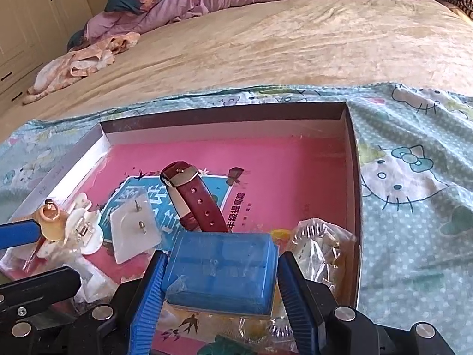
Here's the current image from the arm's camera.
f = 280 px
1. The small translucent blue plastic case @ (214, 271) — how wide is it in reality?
4.3 cm
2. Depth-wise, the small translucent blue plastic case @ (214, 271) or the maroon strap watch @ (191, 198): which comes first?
the small translucent blue plastic case
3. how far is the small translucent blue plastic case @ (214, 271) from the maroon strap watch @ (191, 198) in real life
5.0 cm
